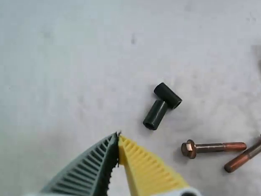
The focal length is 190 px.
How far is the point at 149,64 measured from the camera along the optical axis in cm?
26.6

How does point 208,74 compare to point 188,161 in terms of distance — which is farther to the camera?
point 208,74

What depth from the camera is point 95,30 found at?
11.61 inches

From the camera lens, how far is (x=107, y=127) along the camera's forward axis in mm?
217

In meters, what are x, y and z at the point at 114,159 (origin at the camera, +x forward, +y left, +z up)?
(0.109, 0.010, -0.036)

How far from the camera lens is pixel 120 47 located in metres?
0.28

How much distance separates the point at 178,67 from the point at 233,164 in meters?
0.14

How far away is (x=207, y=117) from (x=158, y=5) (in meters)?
0.22

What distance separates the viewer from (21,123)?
0.703 feet

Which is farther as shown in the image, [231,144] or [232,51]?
[232,51]

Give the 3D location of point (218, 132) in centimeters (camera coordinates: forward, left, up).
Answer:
(22.1, -10.4, -4.1)

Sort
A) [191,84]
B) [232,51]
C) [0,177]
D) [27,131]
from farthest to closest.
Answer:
[232,51] → [191,84] → [27,131] → [0,177]

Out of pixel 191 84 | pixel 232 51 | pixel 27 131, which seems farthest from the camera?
pixel 232 51

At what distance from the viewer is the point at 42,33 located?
28.5cm

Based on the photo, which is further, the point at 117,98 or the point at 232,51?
the point at 232,51

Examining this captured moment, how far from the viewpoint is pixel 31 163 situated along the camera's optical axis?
193 mm

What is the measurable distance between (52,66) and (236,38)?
28.5 cm

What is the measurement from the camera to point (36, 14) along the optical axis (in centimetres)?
30.6

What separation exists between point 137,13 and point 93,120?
0.669ft

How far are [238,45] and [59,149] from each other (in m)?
0.30

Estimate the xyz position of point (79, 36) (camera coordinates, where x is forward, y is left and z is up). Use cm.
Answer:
(28.7, 7.7, 9.3)

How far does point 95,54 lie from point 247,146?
22.6cm

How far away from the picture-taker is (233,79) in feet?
0.85
